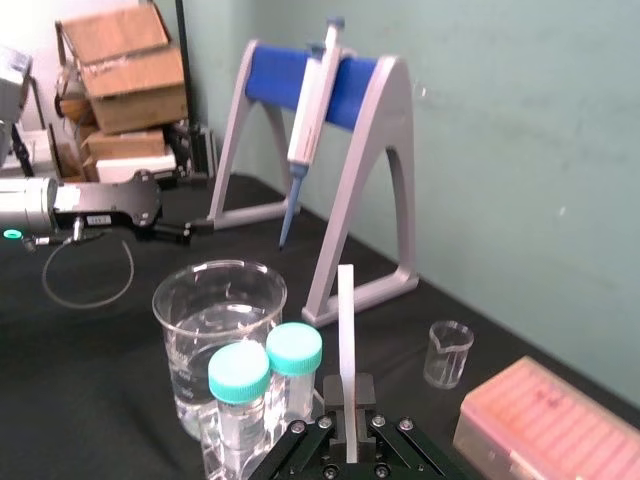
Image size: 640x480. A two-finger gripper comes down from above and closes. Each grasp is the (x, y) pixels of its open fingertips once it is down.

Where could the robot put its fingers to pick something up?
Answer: [[414, 348], [477, 369]]

